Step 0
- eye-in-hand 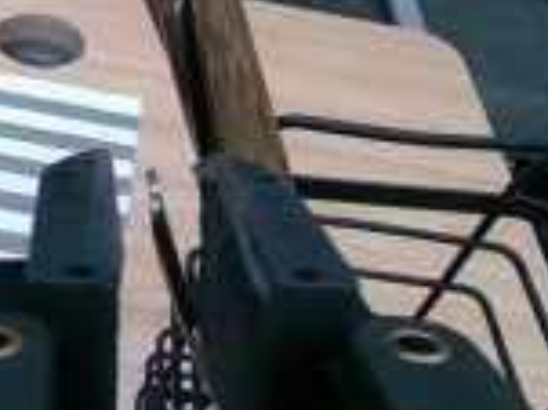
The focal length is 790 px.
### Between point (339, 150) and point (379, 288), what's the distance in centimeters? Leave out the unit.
9

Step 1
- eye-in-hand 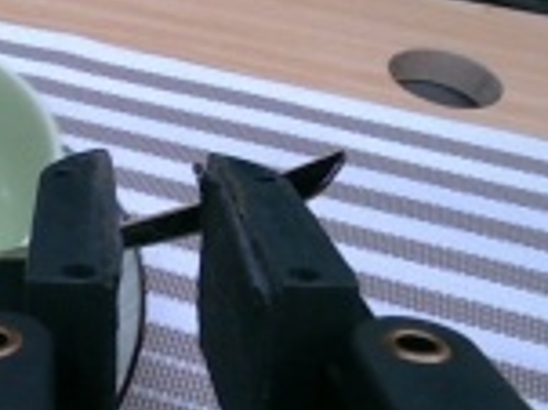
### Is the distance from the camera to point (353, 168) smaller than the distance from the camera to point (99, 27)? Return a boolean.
true

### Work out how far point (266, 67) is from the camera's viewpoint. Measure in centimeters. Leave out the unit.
36

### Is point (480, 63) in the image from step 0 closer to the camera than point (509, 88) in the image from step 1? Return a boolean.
false

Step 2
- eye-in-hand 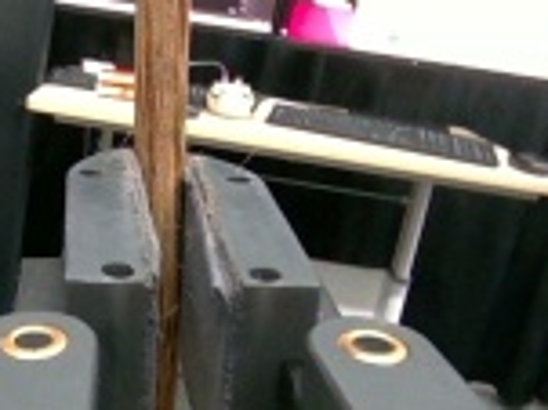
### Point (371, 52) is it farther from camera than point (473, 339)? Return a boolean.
false

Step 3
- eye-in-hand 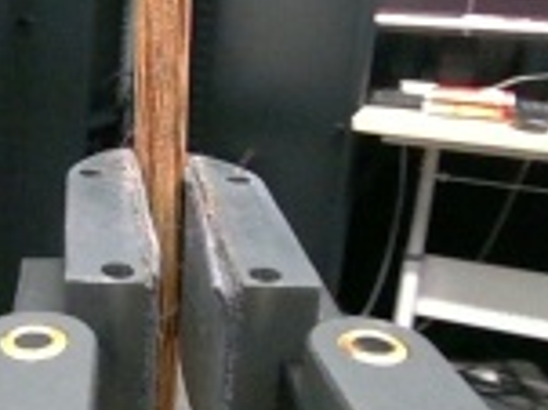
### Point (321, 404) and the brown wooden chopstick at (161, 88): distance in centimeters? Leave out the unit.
4

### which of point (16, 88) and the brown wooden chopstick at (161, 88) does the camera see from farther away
point (16, 88)

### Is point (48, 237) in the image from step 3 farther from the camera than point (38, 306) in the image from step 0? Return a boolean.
true

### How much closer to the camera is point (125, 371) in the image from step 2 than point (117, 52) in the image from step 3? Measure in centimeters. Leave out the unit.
191

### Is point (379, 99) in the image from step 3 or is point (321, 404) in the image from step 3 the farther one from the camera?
point (379, 99) in the image from step 3

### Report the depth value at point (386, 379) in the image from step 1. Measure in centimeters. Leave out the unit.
7

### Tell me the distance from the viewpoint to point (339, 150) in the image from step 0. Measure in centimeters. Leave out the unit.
41

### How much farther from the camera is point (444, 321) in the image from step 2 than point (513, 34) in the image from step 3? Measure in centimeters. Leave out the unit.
48

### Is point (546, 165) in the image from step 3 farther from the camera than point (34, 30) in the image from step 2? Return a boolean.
true

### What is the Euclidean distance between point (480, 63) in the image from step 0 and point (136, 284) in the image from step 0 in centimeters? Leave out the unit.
164

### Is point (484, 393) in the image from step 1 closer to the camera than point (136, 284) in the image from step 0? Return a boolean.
true

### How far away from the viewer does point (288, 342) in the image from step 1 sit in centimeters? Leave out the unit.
8

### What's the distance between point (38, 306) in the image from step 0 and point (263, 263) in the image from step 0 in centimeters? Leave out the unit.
2

